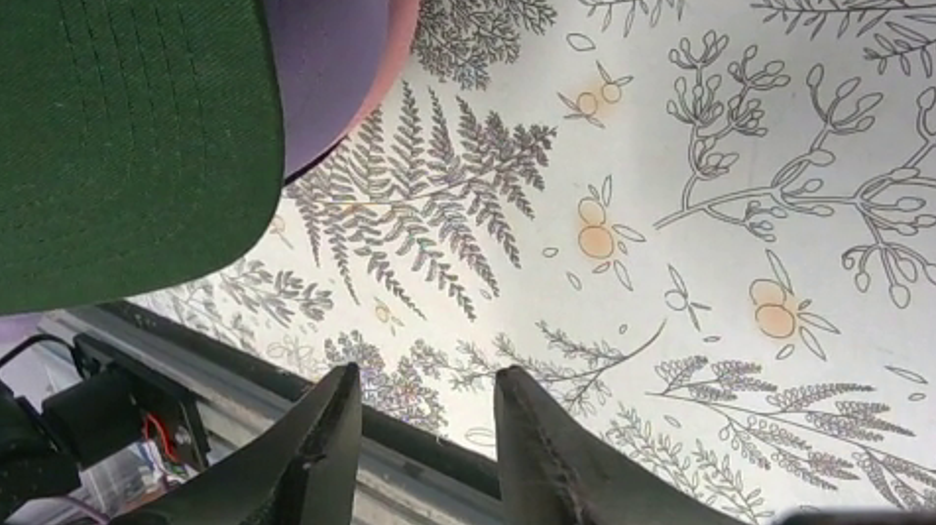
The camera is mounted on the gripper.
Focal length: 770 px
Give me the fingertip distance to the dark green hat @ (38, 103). around 9.5 cm
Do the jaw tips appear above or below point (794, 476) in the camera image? above
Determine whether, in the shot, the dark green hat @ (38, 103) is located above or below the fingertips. above
